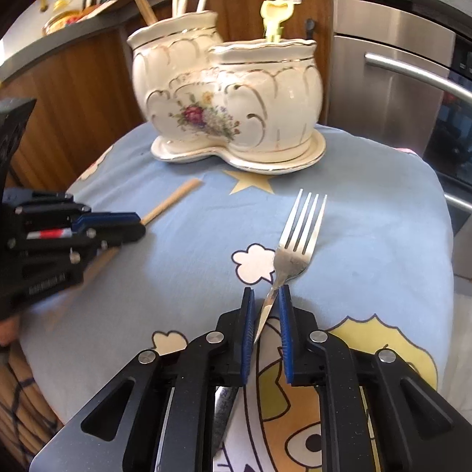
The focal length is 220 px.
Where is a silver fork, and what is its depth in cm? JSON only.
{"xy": [292, 256], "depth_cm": 14.5}
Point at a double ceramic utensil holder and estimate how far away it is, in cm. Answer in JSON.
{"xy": [244, 102], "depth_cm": 12.9}
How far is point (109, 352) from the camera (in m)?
0.105
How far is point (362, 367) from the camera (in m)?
0.066
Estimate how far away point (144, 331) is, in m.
0.116
